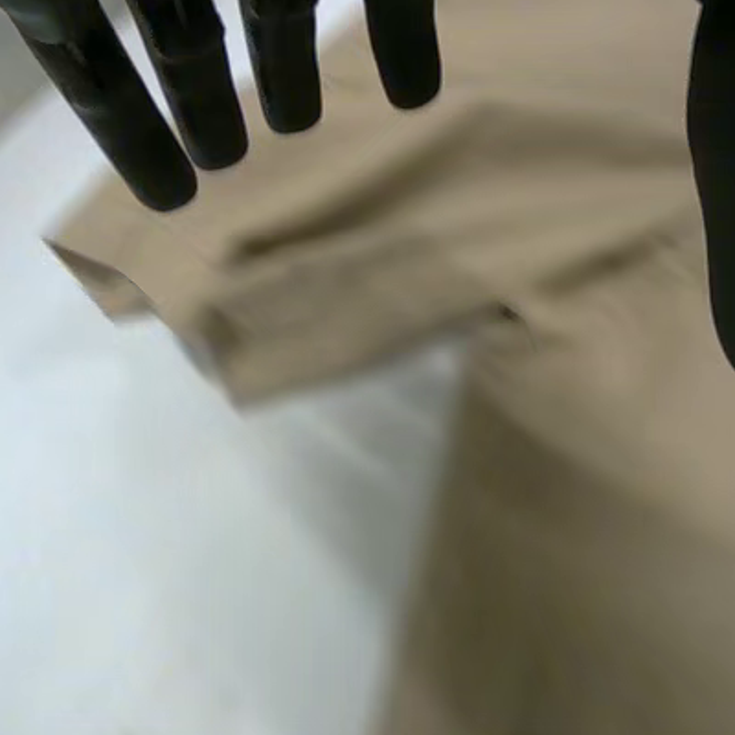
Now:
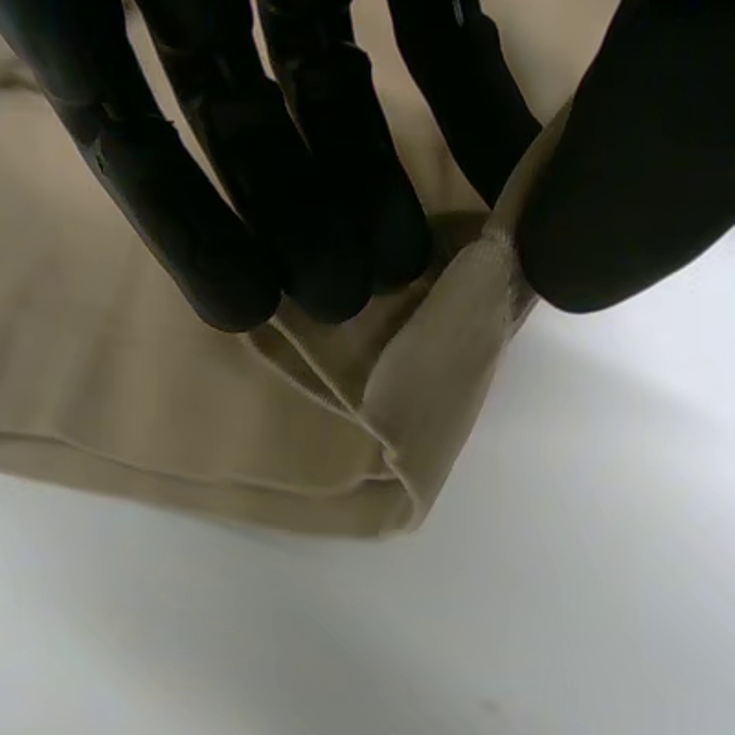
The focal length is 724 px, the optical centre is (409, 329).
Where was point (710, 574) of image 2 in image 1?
out of view
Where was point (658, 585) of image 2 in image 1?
out of view
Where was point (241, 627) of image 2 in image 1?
out of view
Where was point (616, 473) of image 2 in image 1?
out of view
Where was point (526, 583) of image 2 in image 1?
out of view
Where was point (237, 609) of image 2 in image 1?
out of view
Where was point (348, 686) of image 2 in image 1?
out of view
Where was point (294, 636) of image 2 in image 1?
out of view
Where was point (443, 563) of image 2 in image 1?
out of view
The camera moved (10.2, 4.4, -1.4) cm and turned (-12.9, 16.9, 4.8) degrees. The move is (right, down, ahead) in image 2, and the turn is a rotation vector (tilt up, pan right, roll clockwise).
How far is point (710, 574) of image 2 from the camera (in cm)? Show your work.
In image 1: out of view, so can't triangulate
Depth ≈ 19.7 cm
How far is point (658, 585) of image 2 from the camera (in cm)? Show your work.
In image 1: out of view, so can't triangulate
Depth ≈ 19.6 cm
